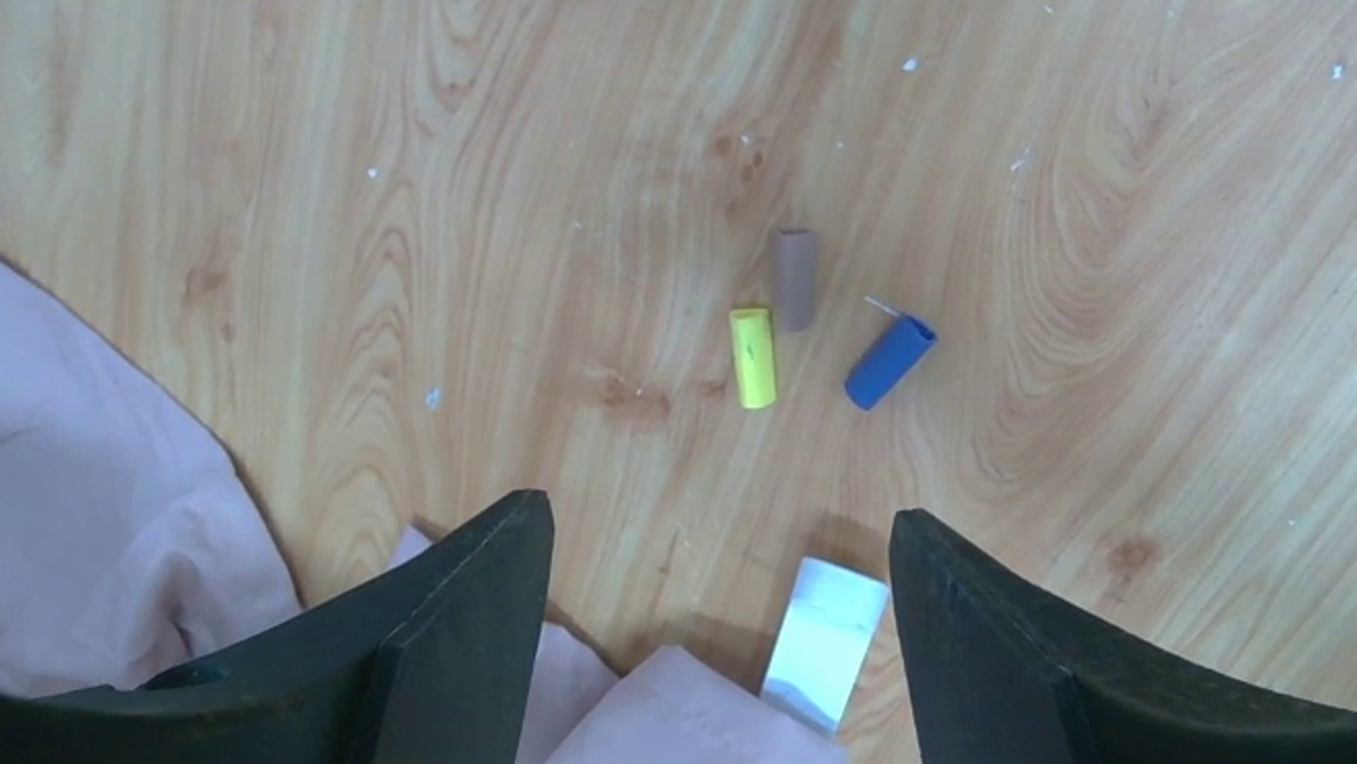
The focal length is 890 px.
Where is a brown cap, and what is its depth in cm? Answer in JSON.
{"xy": [797, 241], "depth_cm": 26.2}
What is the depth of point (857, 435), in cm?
28.7
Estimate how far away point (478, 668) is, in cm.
10.8
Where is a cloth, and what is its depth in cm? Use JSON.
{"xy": [58, 557], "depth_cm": 40.8}
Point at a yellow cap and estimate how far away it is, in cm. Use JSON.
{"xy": [750, 320], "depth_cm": 27.5}
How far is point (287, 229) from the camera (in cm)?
32.5
